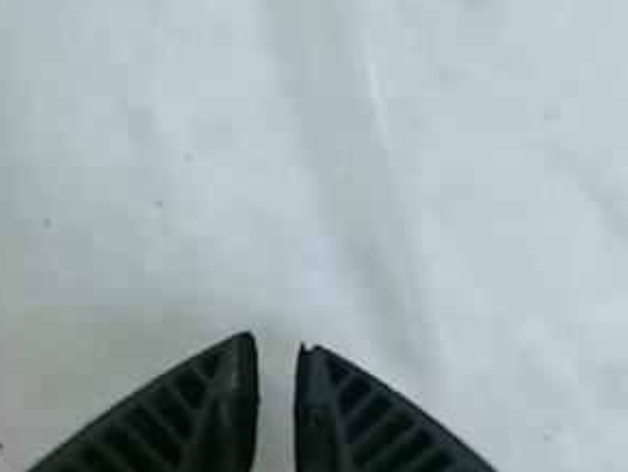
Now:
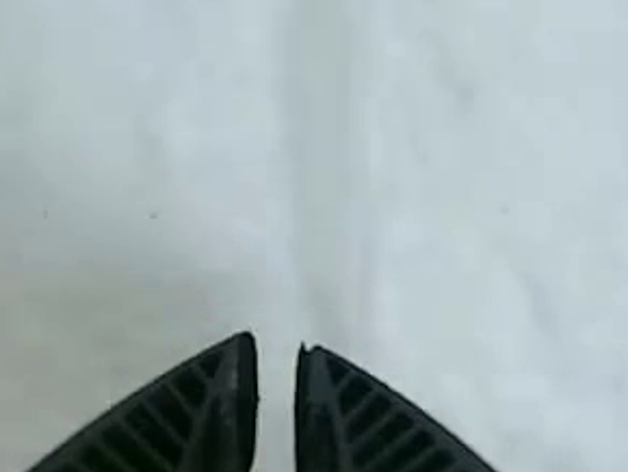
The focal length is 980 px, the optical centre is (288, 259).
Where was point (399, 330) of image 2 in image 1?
[456, 272]
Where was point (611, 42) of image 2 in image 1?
out of view
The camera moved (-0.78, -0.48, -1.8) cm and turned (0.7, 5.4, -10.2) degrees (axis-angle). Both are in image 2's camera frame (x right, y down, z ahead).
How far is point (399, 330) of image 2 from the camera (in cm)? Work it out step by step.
Match in image 1: (456, 272)
Lens distortion: small
Without the rotation = (456, 272) rotated by (-0.7, -5.4, 10.2) degrees = (357, 305)
Parallax in x = 357 - 399 = -42 px
Pixels from centre = 357 - 288 = 69 px
Depth = (focal length * move right - pixels from centre * move ahead) / parallax = (980 * (-0.78) - 69 * (-1.8)) / (-42) = (-764.4 - (-124.2)) / (-42) = -640.2 / (-42) = 15.2 cm
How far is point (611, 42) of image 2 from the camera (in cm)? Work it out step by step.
Match in image 1: out of view, so can't triangulate
Estimated depth ≈ 14.1 cm
